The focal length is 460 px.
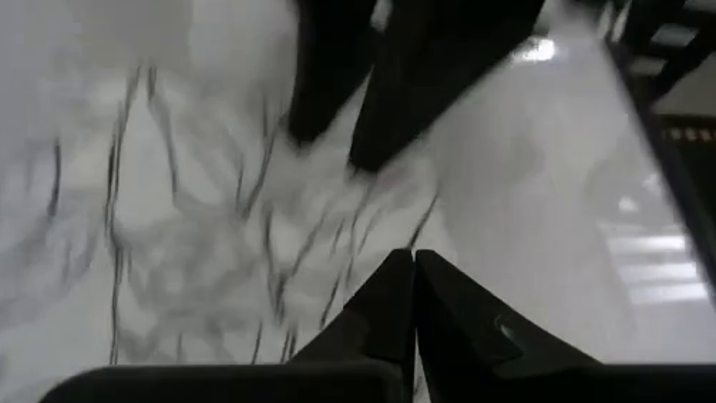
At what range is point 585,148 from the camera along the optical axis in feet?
0.843

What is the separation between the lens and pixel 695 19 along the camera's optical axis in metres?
0.426

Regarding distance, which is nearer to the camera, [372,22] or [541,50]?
[372,22]

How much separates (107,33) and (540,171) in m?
0.238

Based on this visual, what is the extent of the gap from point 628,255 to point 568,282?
0.040m

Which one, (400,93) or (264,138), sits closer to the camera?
(400,93)

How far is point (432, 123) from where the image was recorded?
16.3 cm

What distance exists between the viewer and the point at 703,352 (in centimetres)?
20.6

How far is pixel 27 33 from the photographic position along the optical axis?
0.231m

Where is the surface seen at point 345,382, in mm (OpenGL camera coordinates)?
(-1, -14, -35)

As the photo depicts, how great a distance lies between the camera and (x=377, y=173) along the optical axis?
16.8 centimetres

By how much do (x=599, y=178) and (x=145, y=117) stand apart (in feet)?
0.767

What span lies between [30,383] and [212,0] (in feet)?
0.694

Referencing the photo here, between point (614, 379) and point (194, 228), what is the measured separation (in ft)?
0.573

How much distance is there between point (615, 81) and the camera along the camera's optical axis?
0.290 meters

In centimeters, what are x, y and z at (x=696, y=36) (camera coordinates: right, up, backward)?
(33.9, 16.5, -44.5)

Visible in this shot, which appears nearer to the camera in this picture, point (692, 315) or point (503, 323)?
point (503, 323)

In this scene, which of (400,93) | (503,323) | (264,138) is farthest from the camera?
(264,138)

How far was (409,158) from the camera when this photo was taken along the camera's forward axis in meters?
0.234

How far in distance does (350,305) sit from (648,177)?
0.244 metres

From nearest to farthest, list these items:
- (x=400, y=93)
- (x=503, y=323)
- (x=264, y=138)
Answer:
(x=503, y=323) < (x=400, y=93) < (x=264, y=138)

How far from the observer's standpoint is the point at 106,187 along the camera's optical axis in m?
0.192

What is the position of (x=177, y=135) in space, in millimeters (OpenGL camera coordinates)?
(-82, 30, -210)
